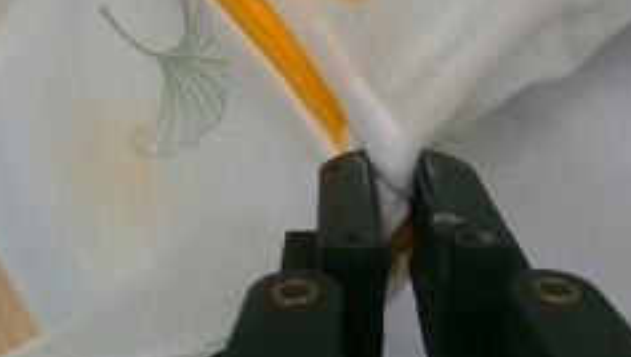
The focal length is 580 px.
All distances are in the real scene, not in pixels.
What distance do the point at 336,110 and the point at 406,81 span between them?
0.076 feet

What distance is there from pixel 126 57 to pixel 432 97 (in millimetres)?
132

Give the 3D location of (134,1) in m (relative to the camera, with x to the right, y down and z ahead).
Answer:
(-0.065, -0.064, 0.213)

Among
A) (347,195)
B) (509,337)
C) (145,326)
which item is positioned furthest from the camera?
(145,326)

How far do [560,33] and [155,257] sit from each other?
0.13m

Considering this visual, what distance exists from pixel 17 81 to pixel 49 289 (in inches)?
3.27

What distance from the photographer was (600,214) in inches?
5.57

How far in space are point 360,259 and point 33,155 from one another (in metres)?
0.17

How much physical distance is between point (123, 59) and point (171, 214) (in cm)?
6.2

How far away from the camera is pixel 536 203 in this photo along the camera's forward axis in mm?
147

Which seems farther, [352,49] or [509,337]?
[352,49]

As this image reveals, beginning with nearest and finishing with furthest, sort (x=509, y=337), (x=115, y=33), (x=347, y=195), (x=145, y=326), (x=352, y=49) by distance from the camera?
(x=509, y=337), (x=347, y=195), (x=352, y=49), (x=145, y=326), (x=115, y=33)

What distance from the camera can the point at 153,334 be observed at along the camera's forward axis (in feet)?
0.54

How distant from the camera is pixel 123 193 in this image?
0.19 metres

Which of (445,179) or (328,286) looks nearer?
(328,286)

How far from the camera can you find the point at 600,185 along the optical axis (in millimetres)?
144

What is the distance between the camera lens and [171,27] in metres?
0.20

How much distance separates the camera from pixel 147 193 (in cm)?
19.0

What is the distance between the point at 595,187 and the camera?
144 mm

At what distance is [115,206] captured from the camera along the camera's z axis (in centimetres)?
19.4

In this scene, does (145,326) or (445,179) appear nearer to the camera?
(445,179)

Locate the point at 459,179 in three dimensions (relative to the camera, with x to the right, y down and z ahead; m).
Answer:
(0.024, 0.000, 0.093)

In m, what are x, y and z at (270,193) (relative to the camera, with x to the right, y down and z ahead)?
(-0.013, 0.004, 0.168)
